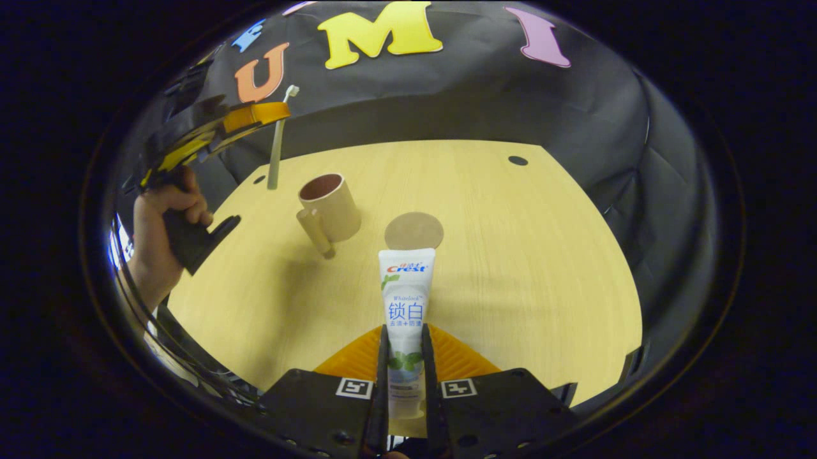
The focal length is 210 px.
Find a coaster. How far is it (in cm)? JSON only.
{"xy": [415, 228], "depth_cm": 34.3}
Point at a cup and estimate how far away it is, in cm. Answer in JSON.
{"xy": [330, 214], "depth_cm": 30.0}
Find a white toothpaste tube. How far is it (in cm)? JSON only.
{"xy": [410, 305], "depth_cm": 14.4}
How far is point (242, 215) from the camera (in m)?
0.468
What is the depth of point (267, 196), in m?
0.503
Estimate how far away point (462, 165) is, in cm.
45.4
